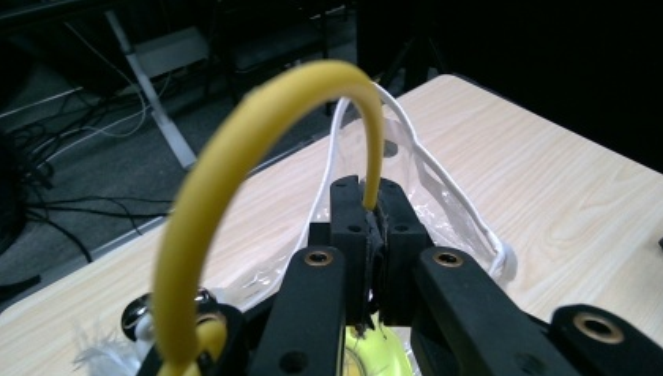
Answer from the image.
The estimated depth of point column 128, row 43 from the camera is 1.43 m.
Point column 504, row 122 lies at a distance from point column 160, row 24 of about 1.69 m.
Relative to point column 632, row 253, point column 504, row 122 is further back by 0.17 m.
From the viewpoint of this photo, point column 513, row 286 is 0.38 m away.
